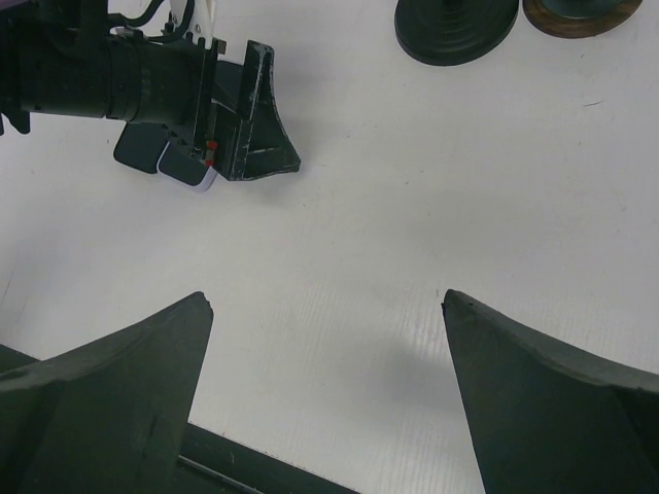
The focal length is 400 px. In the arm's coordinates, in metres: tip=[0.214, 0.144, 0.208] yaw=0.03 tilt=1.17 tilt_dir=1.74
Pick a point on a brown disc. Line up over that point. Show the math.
Brown disc: pixel (585, 28)
Where the gripper would land: (407, 333)
Error right in the image ~ 0.165 m
Error up in the image ~ 0.247 m
Image right, in the arm's axes = (cos(yaw), sin(yaw)) = (cos(0.03), sin(0.03)) = (1.000, 0.030)
Image up, in the arm's axes = (-sin(yaw), cos(yaw)) = (-0.030, 1.000)
Move = error right * image right + error up * image up = 0.165 * (1.000, 0.030) + 0.247 * (-0.030, 1.000) = (0.158, 0.252) m
New position = tip + move = (0.214, 0.144) + (0.158, 0.252) = (0.372, 0.396) m
Length of the move = sqrt(0.158**2 + 0.252**2) = 0.297 m
Lined up before the move (within 0.02 m)? 0.297 >= 0.02, so no
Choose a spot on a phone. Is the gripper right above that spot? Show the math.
Phone: pixel (191, 173)
Where the gripper would land: (407, 333)
Error right in the image ~ -0.221 m
Error up in the image ~ 0.176 m
Image right, in the arm's axes = (cos(yaw), sin(yaw)) = (cos(0.03), sin(0.03)) = (1.000, 0.030)
Image up, in the arm's axes = (-sin(yaw), cos(yaw)) = (-0.030, 1.000)
Move = error right * image right + error up * image up = -0.221 * (1.000, 0.030) + 0.176 * (-0.030, 1.000) = (-0.226, 0.169) m
New position = tip + move = (0.214, 0.144) + (-0.226, 0.169) = (-0.012, 0.313) m
Length of the move = sqrt((-0.226)**2 + 0.169**2) = 0.282 m
Lined up (within 0.02 m)? 0.282 >= 0.02, so no
